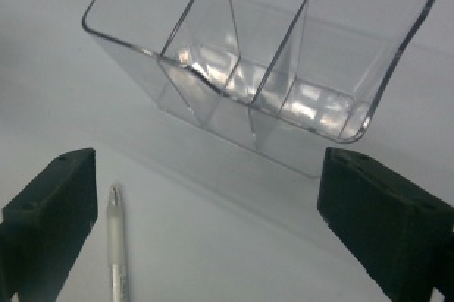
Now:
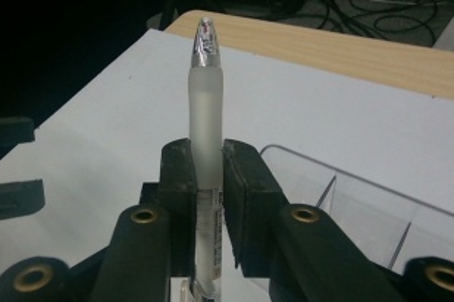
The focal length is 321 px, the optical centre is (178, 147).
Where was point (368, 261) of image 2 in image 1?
on the gripper
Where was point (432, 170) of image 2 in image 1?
out of view
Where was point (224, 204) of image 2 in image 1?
on the gripper
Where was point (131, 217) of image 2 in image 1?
on the gripper
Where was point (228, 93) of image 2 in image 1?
out of view
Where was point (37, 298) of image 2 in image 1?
on the gripper
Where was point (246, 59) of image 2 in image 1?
out of view
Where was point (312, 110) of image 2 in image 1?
out of view
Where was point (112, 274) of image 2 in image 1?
on the gripper
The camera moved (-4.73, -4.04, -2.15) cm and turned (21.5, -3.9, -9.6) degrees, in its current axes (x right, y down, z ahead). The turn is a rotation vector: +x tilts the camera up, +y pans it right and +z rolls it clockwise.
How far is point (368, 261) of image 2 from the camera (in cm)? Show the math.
In image 1: it moves with the camera, so can't triangulate
Estimated depth ~ 5.6 cm
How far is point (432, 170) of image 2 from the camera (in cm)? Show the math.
In image 1: out of view, so can't triangulate
Estimated depth ~ 26.5 cm
